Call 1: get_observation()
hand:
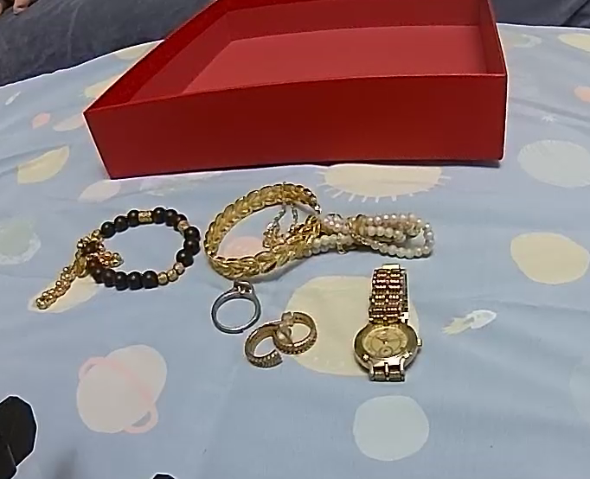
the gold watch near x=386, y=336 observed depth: 186 millimeters
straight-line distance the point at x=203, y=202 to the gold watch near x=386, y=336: 139 millimeters
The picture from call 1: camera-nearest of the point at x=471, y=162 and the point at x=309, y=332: The point at x=309, y=332
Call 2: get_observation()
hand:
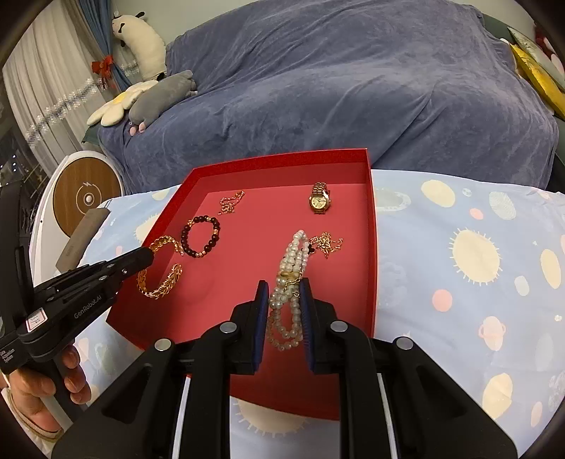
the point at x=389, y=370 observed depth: 62 millimeters
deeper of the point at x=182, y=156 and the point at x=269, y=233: The point at x=182, y=156
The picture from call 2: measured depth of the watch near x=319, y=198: 230 millimeters
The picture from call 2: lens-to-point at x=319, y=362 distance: 65 millimeters
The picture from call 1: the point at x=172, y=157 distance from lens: 310 millimeters
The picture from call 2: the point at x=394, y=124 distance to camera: 527 millimeters
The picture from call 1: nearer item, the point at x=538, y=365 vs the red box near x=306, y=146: The point at x=538, y=365
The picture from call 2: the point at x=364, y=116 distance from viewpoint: 547 millimeters
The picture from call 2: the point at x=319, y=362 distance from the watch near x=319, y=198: 185 millimeters
